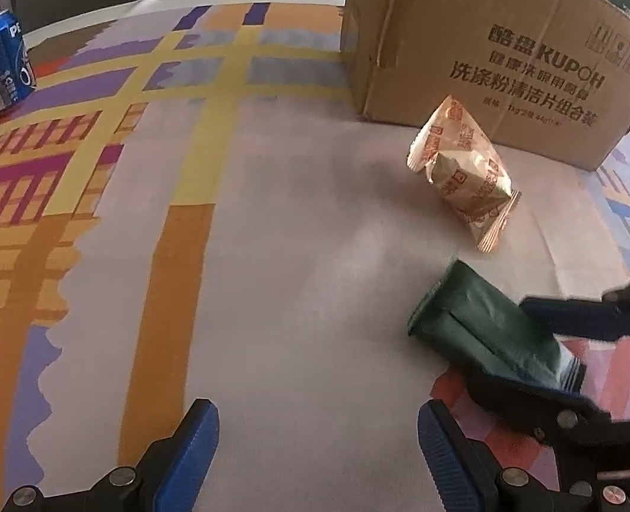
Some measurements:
Is pixel <88, 479> out past 20 centimeters from the camera?
Answer:
No
Distance from pixel <507, 397> to pixel <62, 72>?
Answer:
48.6 centimeters
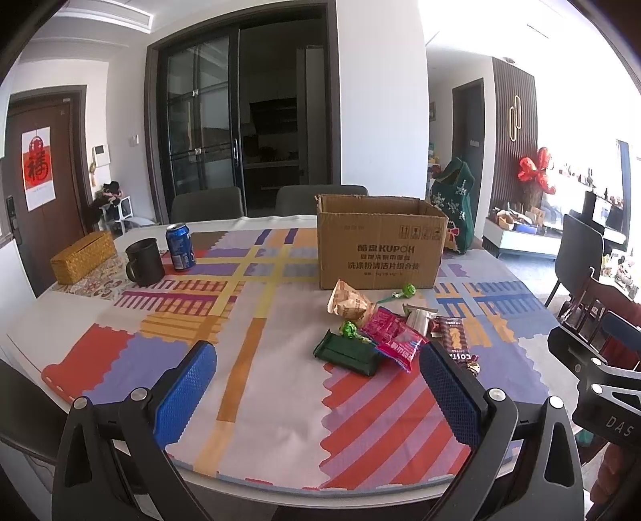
Is pixel <165, 302> out past 34 centimeters from the camera?
Answer:
Yes
Distance from pixel <332, 159> to pixel <165, 302>?
Answer:
138.3 centimeters
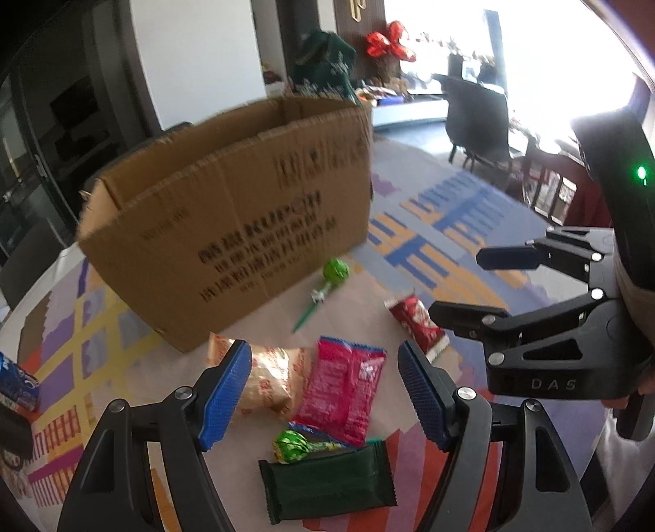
Is pixel <455, 232> out past 60 centimeters from the camera?
Answer:
No
Distance from pixel <299, 178> to pixel <493, 117>?
Answer:
130.4 centimeters
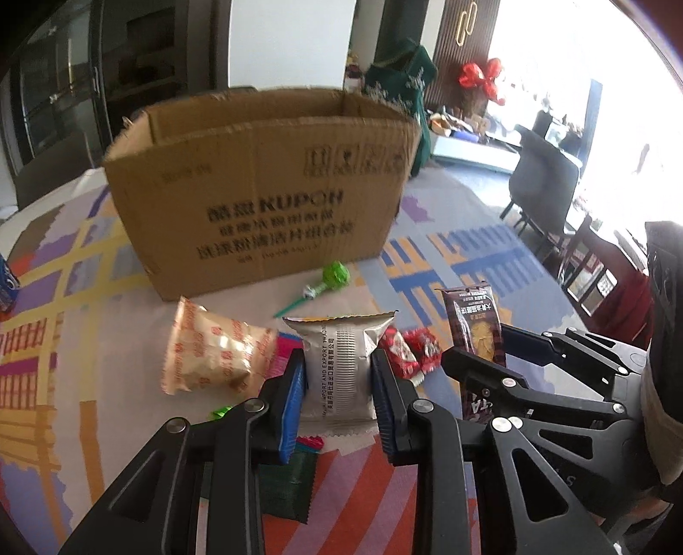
Is pixel <539, 215> out past 200 centimeters from the camera?
Answer:
No
Distance from pixel <509, 185> to pixel <539, 242>?
Answer:
81.3 centimeters
